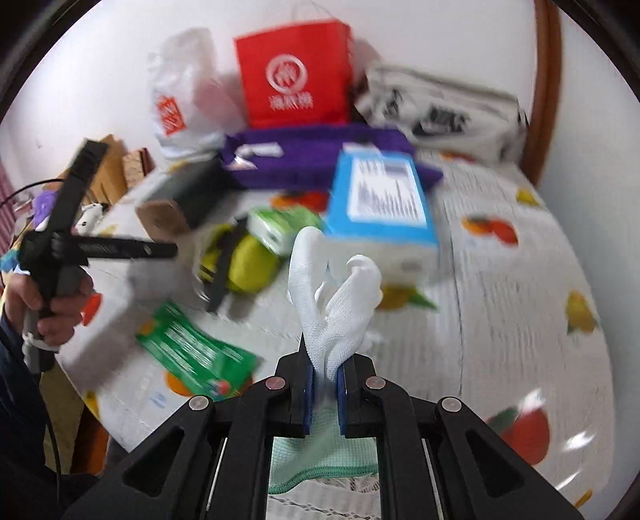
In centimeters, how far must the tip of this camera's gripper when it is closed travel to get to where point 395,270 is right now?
9.5

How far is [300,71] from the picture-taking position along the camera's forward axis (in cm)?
36.9

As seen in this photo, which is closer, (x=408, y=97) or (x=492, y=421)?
(x=492, y=421)

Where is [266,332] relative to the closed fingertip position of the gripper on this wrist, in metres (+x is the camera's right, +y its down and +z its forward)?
(-0.048, 0.012, 0.062)

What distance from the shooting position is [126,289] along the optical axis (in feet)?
0.756

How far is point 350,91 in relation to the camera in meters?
0.426

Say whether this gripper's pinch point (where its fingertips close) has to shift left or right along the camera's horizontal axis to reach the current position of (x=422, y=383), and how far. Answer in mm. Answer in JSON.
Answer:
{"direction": "right", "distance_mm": 68}

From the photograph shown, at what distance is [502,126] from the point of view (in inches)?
13.08

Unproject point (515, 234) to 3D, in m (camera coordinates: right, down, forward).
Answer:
(0.247, -0.049, 0.249)

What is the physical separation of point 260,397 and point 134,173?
1078 millimetres

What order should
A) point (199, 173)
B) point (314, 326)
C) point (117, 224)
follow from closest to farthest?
point (314, 326), point (199, 173), point (117, 224)

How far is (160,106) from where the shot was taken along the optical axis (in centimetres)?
37.8

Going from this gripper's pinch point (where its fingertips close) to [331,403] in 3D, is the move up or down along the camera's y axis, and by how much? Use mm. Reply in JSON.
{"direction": "down", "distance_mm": 22}

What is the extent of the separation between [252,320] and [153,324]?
106 millimetres

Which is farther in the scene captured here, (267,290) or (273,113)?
(273,113)

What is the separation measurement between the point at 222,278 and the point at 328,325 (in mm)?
130

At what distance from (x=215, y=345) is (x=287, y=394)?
13.4 centimetres

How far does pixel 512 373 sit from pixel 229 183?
413mm

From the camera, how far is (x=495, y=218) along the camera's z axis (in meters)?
0.270

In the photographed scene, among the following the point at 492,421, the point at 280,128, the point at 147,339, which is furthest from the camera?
the point at 280,128

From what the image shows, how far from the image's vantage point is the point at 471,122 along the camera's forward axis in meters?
0.348

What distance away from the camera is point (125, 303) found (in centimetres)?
21.6

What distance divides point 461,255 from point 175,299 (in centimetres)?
30.0

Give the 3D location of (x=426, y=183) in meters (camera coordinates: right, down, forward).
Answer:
(0.137, -0.120, 0.301)

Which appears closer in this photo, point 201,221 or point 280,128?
point 201,221

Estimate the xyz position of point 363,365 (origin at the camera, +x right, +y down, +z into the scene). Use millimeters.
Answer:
(15, 37, 91)

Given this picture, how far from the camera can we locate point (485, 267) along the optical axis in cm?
21.7
